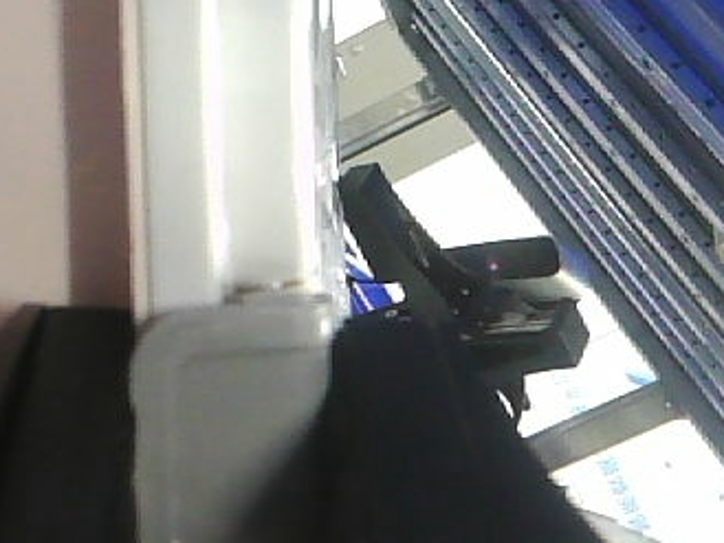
Give an estimate of the distance between pixel [34, 203] and pixel [56, 218]. [mm] Roughly is fine. 3 mm
Give the depth of pixel [181, 456] relative to the camera. [mm] Roughly is fine. 93 mm
How far do you reckon pixel [291, 89] is from pixel [45, 172] in mm? Roughly is fine. 30 mm
Distance to pixel [45, 172] exceeds distance to pixel [5, 442] by how much in mm? Roughly is fine. 21 mm
How far back from the lens is pixel [56, 218] in mm? Roughly is fine. 109 mm
Pixel [417, 339] — depth in mm? Roughly is fine. 102 mm
